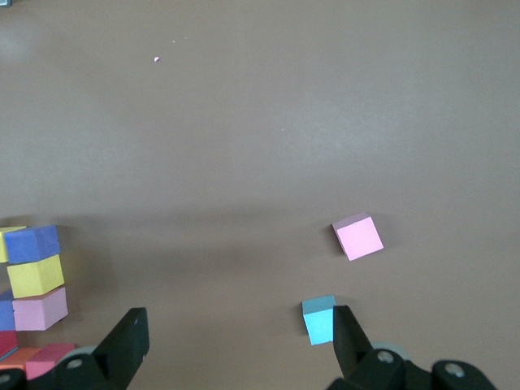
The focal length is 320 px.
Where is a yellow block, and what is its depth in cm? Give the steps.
Location: (31, 279)
Edge pixels: (33, 263), (40, 294)
Span in the image = sqrt((40 - 33)**2 + (294 - 263)**2) = 32 px
Real span ~ 6.2 cm
Depth = focal length * real span / span in the image = 320 * 6.2 / 32 = 62.0 cm
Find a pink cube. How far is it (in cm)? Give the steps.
Location: (356, 231)
Edge pixels: (340, 243), (376, 228)
Span in the image = sqrt((376 - 340)**2 + (243 - 228)**2) = 39 px
Real span ~ 6.4 cm
Depth = focal length * real span / span in the image = 320 * 6.4 / 39 = 52.5 cm
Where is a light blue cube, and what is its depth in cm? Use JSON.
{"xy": [318, 317], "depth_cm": 55.8}
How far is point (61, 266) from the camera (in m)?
0.644
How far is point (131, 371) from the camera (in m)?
0.128
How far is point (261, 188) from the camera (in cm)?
59.6
